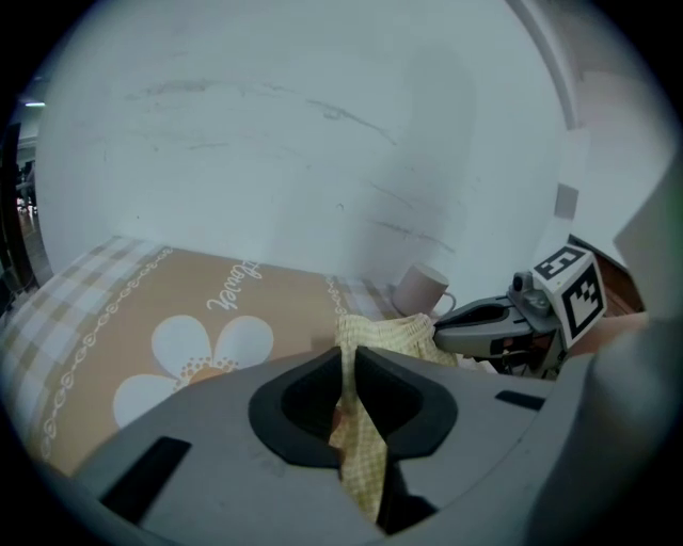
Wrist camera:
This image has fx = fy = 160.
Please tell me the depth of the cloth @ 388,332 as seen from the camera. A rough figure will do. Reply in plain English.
6 in.
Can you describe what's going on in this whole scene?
A wide-angle view looks past a grey gripper with black fingertips that is pinching a yellow checked cloth. A second gripper, fitted with a block of black-and-white square markers, is at the cloth's other side near a pale mug. The table cover is tan with white flowers and a checked border, and behind it is a pale wall with scuff marks.
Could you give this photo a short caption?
Two grippers hold a yellow checked cloth over a table with a flower-patterned cover.
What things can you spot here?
Two grippers, yellow checked cloth, mug, patterned table cover, black-and-white markers, scuffed wall
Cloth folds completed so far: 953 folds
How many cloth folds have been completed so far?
953 folds
